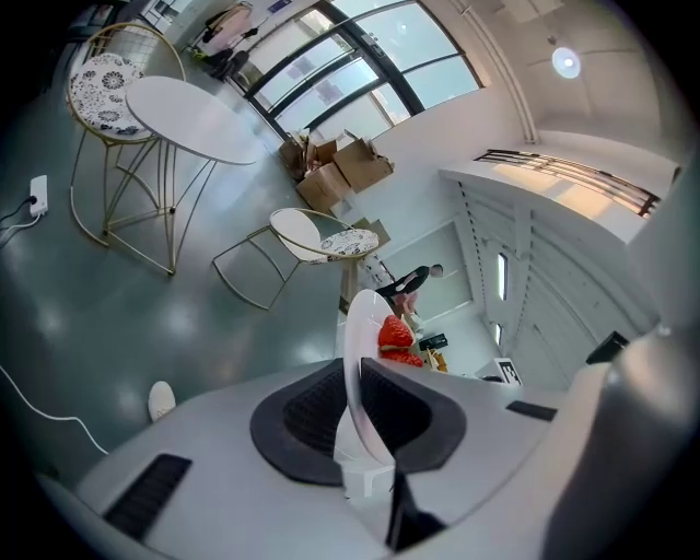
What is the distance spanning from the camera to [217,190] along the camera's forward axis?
0.991 meters

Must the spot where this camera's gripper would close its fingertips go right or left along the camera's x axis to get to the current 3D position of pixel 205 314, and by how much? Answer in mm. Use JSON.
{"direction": "left", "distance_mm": 747}

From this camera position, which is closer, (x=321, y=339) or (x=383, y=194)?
(x=321, y=339)

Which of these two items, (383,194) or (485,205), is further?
(383,194)

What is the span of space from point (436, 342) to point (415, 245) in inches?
155.55

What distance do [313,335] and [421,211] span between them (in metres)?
3.537

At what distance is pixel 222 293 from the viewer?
78.4cm

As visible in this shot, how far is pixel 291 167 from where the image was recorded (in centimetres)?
232.3

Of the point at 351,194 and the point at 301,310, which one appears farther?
the point at 351,194

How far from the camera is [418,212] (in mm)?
3510

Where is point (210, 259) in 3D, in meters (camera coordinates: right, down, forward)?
(-0.834, -0.102, 0.787)

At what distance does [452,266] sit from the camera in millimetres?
4410

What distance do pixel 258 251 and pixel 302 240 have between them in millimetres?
537

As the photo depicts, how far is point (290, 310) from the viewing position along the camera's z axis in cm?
118.8

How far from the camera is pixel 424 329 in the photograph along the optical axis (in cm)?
603.7

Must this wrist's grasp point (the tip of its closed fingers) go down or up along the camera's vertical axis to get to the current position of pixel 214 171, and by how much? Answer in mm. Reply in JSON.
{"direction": "up", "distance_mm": 967}

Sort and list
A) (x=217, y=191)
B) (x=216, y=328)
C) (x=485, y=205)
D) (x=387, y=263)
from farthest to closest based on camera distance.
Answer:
(x=387, y=263) > (x=485, y=205) > (x=217, y=191) > (x=216, y=328)

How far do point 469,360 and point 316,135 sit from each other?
773.1 cm

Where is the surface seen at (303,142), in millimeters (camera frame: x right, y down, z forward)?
(-798, -2178, 2168)

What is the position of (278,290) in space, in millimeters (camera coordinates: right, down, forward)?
(-560, 100, 1173)

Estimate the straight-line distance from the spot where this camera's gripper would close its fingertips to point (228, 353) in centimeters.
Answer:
90.6

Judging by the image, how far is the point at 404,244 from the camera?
13.184ft

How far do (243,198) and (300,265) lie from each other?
0.817 metres

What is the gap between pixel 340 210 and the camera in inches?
130.11

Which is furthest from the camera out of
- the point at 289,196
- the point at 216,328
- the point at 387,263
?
the point at 387,263

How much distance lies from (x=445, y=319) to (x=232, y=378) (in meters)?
6.735

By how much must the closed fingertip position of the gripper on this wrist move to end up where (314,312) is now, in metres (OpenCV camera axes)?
(-0.348, 0.258, 1.309)
